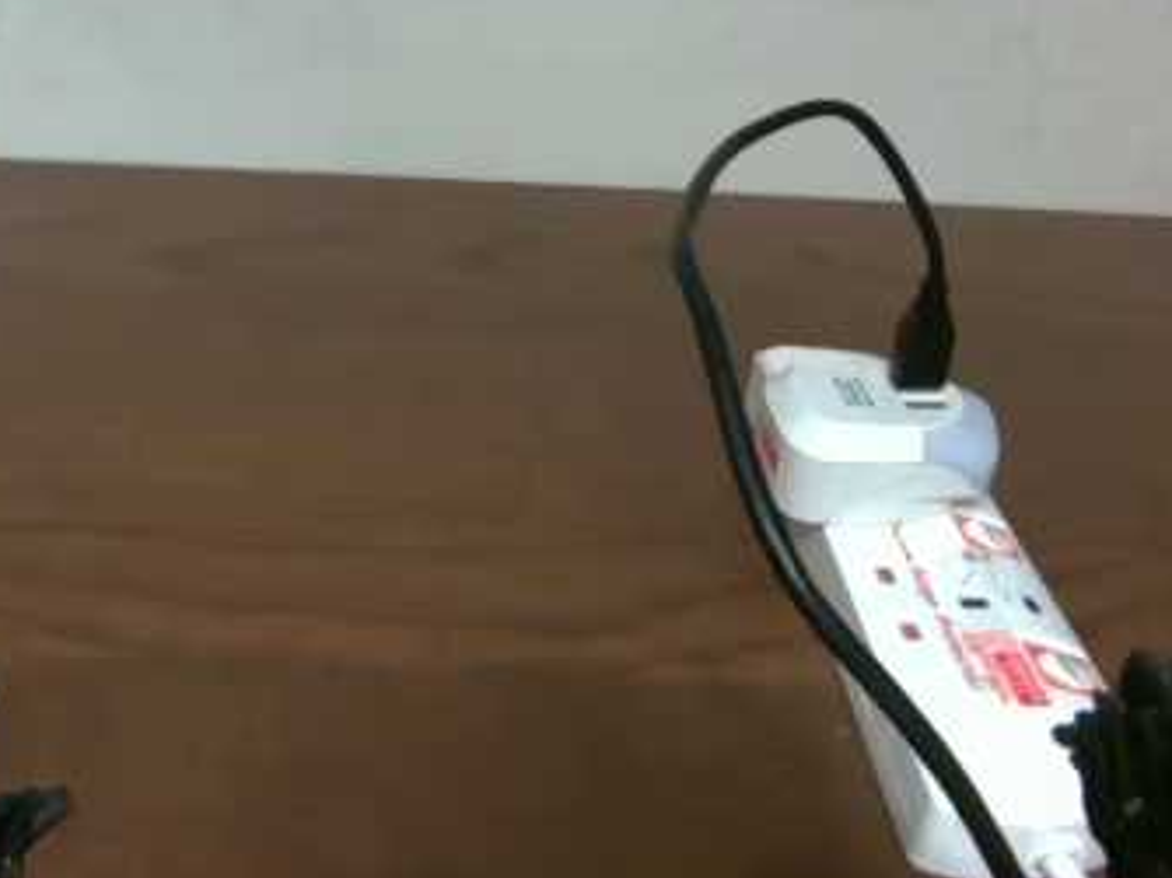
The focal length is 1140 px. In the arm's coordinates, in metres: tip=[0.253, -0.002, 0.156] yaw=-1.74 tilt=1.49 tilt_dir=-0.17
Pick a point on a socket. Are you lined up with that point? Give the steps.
Socket: pixel (956, 624)
Spot straight below the gripper: below the picture
Error right in the picture ≈ 0.125 m
Error up in the picture ≈ 0.169 m
Picture right, in the arm's axes = (cos(yaw), sin(yaw)) = (cos(-1.74), sin(-1.74)) = (-0.168, -0.986)
Picture up, in the arm's axes = (-sin(yaw), cos(yaw)) = (0.986, -0.168)
Move = error right × picture right + error up × picture up = 0.125 × (-0.168, -0.986) + 0.169 × (0.986, -0.168) = (0.146, -0.152) m
Target = tip + move = (0.253, -0.002) + (0.146, -0.152) = (0.399, -0.154) m
Length of the move = √(0.146² + (-0.152)²) = 0.211 m
Lined up (within 0.02 m)? 0.211 ≥ 0.02, so no
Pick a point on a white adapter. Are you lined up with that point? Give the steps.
White adapter: pixel (865, 418)
Spot straight below the gripper: below the picture
Error right in the picture ≈ 0.107 m
Error up in the picture ≈ 0.217 m
Picture right, in the arm's axes = (cos(yaw), sin(yaw)) = (cos(-1.74), sin(-1.74)) = (-0.168, -0.986)
Picture up, in the arm's axes = (-sin(yaw), cos(yaw)) = (0.986, -0.168)
Move = error right × picture right + error up × picture up = 0.107 × (-0.168, -0.986) + 0.217 × (0.986, -0.168) = (0.196, -0.142) m
Target = tip + move = (0.253, -0.002) + (0.196, -0.142) = (0.449, -0.144) m
Length of the move = √(0.196² + (-0.142)²) = 0.242 m
Lined up (within 0.02 m)? 0.242 ≥ 0.02, so no
